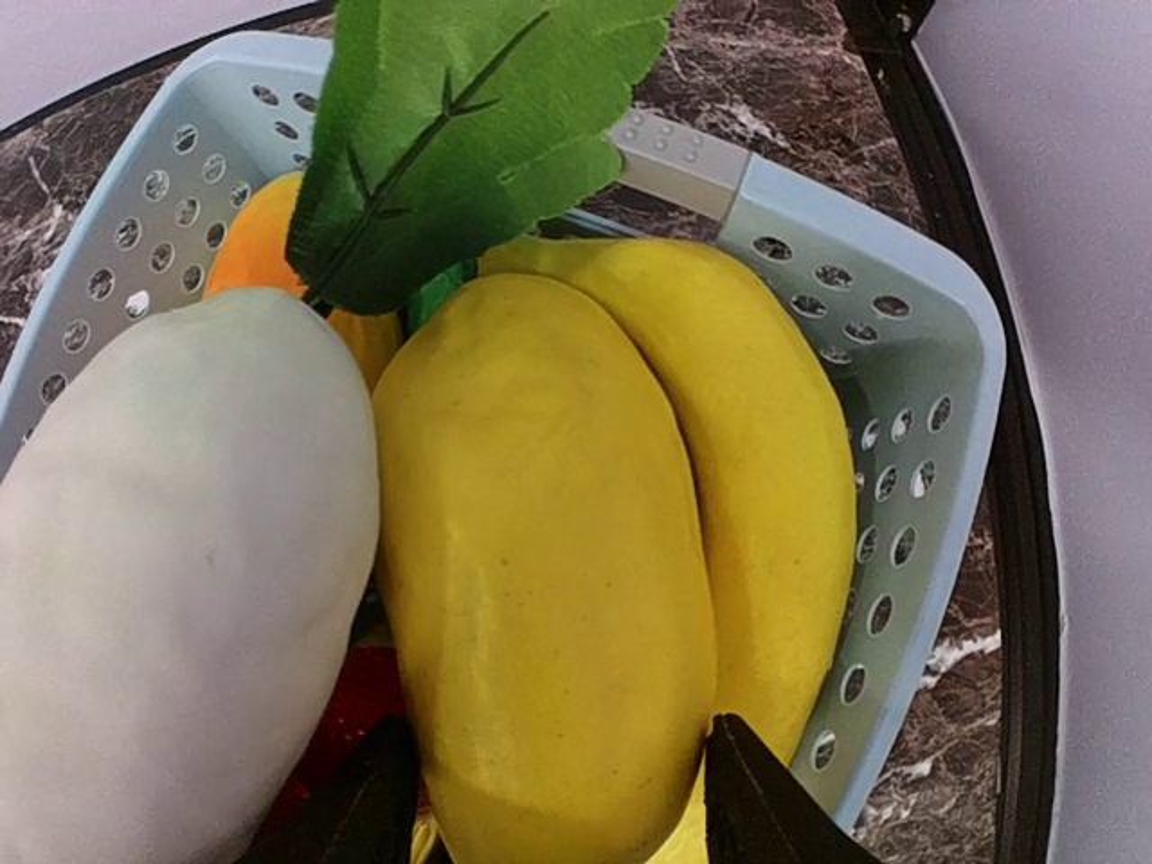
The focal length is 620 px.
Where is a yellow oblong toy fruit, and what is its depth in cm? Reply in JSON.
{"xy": [546, 580], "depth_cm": 7.7}
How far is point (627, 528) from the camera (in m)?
0.083
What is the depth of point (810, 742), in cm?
10.9
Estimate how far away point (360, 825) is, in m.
0.060
